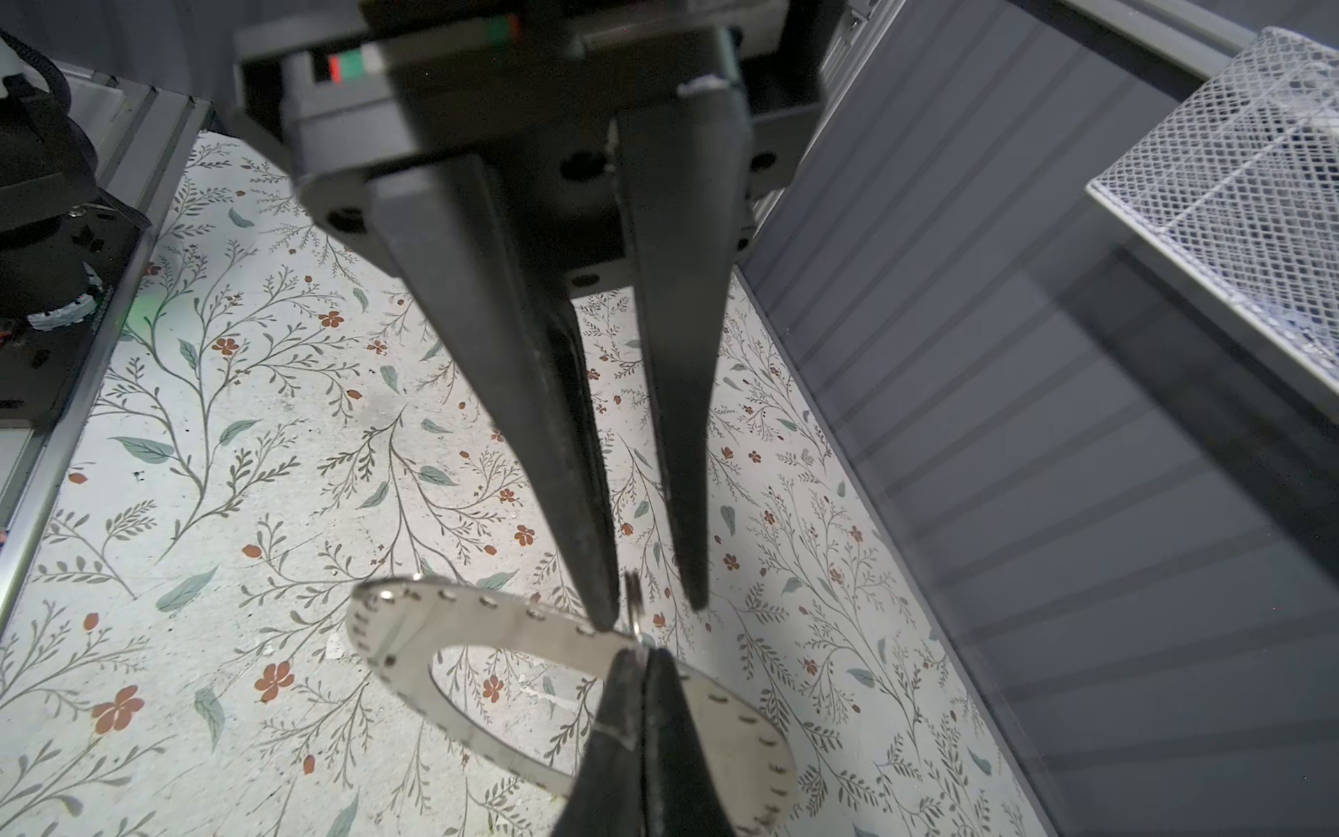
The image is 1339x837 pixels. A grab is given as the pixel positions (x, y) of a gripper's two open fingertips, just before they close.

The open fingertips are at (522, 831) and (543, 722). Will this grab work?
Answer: Yes

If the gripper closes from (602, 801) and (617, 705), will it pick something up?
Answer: No

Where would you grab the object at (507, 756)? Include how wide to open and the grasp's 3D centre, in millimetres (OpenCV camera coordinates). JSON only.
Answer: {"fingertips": [[475, 801], [501, 693]], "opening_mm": 46, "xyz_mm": [-84, 171, 255]}

